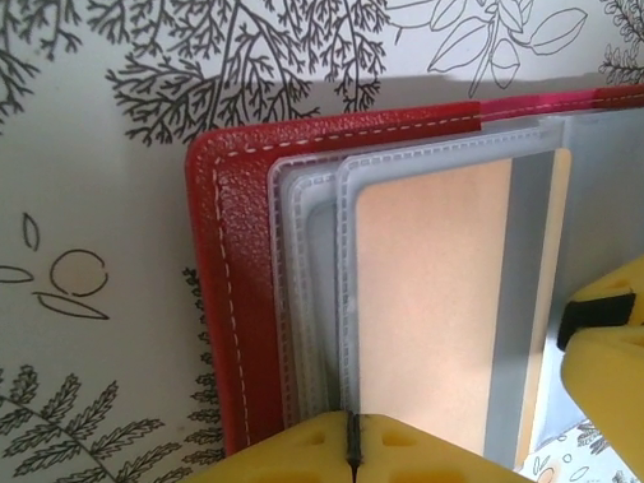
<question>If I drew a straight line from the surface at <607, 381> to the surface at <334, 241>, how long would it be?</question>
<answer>Approximately 2.7 inches</answer>
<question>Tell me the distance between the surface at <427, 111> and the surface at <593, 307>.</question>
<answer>Approximately 2.7 inches</answer>
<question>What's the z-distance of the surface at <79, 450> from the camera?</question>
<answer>Approximately 3.1 inches</answer>
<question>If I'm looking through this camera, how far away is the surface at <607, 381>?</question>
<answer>Approximately 4.0 inches</answer>
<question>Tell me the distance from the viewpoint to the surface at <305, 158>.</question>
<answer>Approximately 3.0 inches</answer>
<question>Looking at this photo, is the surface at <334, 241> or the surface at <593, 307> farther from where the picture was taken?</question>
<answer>The surface at <593, 307></answer>
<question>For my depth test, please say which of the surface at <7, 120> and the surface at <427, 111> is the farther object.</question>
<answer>The surface at <427, 111></answer>
